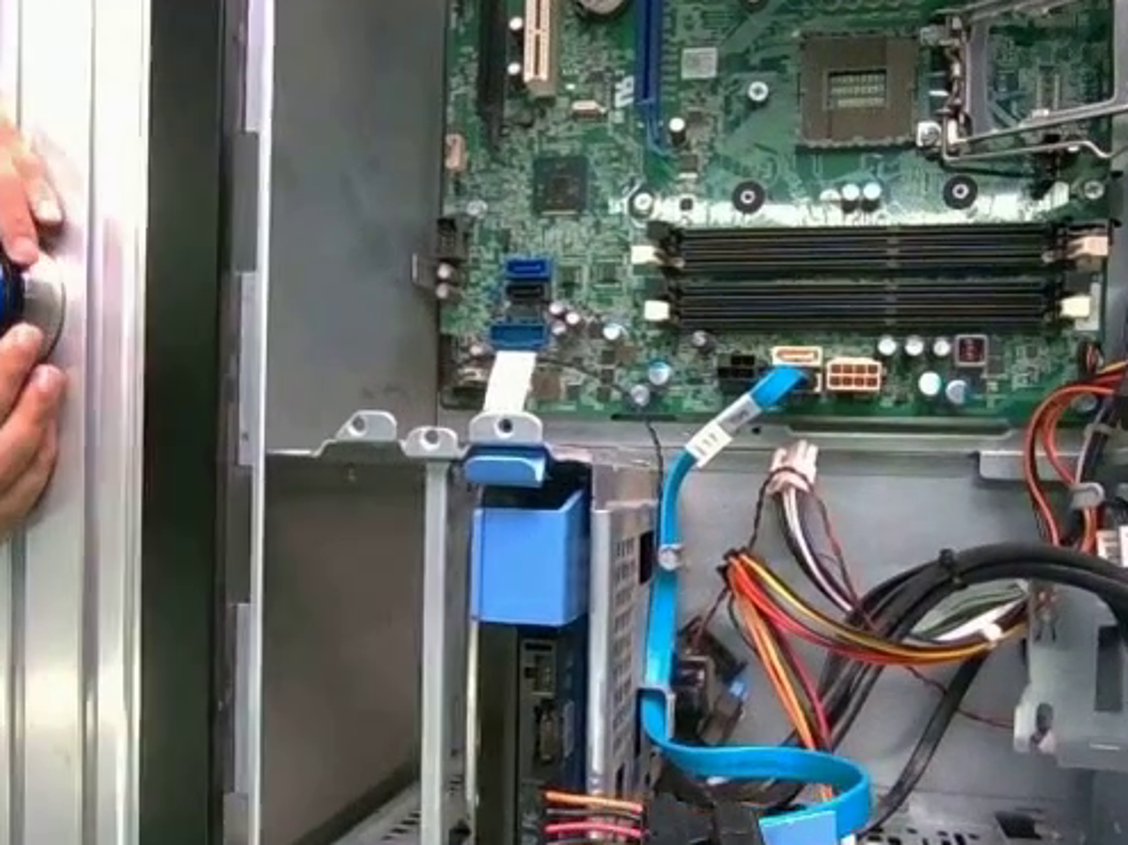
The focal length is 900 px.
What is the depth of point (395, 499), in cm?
33.1
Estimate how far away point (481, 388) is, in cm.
34.8
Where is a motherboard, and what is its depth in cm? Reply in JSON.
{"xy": [739, 153], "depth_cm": 33.3}
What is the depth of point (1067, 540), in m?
0.30
